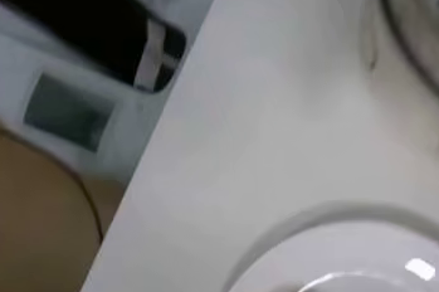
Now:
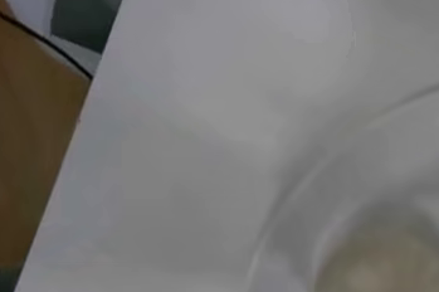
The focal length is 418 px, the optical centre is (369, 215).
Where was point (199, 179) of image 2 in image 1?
[174, 274]
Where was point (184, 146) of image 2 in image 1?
[166, 255]
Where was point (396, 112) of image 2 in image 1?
[291, 239]
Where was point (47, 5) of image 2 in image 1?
[19, 102]
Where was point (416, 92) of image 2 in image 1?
[305, 223]
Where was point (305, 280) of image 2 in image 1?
out of view
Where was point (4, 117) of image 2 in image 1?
out of view
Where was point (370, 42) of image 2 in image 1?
[279, 195]
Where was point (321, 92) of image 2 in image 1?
[250, 223]
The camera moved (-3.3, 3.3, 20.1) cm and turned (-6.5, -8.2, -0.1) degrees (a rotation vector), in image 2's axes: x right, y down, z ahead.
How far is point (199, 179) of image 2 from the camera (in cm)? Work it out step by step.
Match in image 1: (174, 274)
Lens distortion: small
With the camera's turn undone = (174, 274) rotated by (6.5, 8.2, 0.1) degrees = (244, 224)
Shift in x = 244 − 199 = 45 px
Pixels from centre = 244 − 369 = -125 px
Depth = (focal length × move right − pixels from centre × move ahead) / shift = (418 × (-3.3) − (-125) × 20.1) / 45 = (-1379.4 − (-2512.5)) / 45 = 1133.1 / 45 = 25.2 cm
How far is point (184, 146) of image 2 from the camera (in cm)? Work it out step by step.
Match in image 1: (166, 255)
Lens distortion: small
With the camera's turn undone = (166, 255) rotated by (6.5, 8.2, 0.1) degrees = (236, 206)
Shift in y = 206 − 146 = 60 px
Pixels from centre = 206 − 215 = -9 px
Depth = (focal length × move down − pixels from centre × move ahead) / shift = (418 × 3.3 − (-9) × 20.1) / 60 = (1379.4 − (-180.9)) / 60 = 1560.3 / 60 = 26.0 cm
